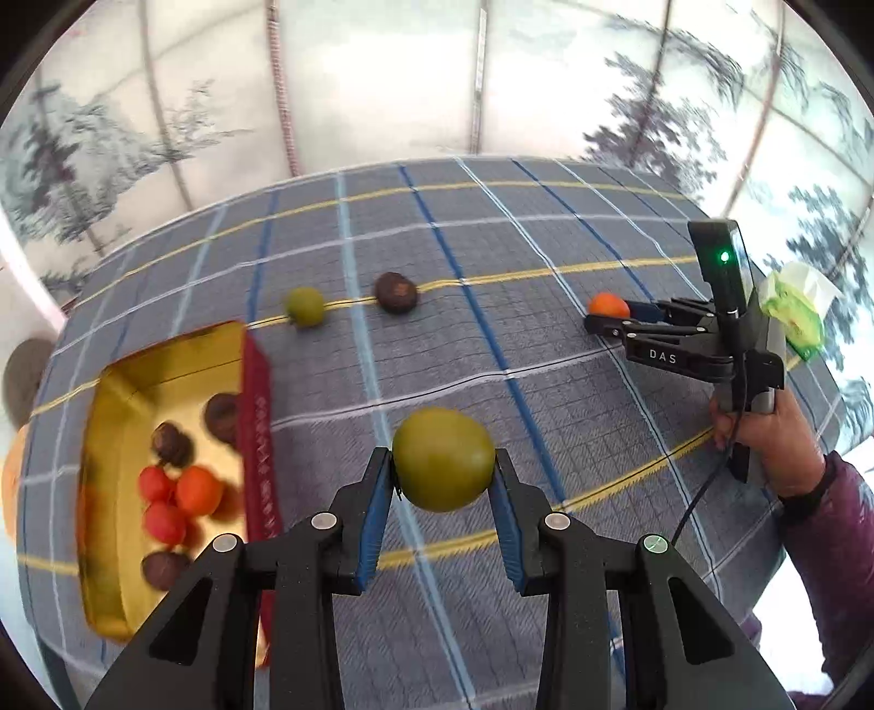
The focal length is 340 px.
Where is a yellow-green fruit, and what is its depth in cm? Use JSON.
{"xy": [441, 449], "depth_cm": 9.8}
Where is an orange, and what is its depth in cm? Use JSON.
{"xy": [198, 489], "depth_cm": 16.7}
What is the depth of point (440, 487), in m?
0.10
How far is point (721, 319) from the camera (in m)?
0.16
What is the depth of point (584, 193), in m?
0.46
